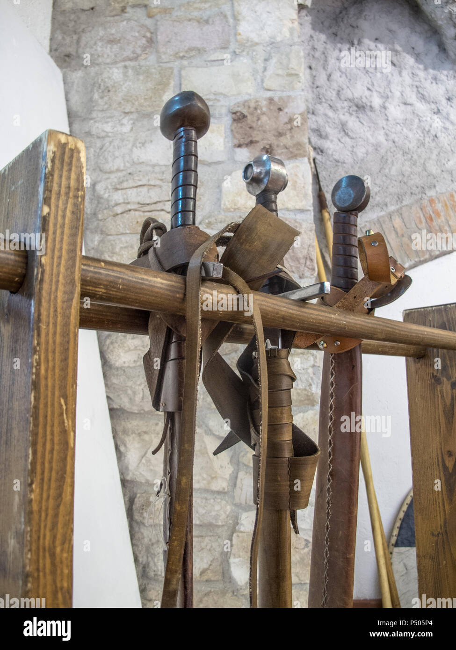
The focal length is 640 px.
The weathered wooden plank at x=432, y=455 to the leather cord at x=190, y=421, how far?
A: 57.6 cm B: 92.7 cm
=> A
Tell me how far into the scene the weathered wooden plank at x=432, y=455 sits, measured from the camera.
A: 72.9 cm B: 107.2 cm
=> B
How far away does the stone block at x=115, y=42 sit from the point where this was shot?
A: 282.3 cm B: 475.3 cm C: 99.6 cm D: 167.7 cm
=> D
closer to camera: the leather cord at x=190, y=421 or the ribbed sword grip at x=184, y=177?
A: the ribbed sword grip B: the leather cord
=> B
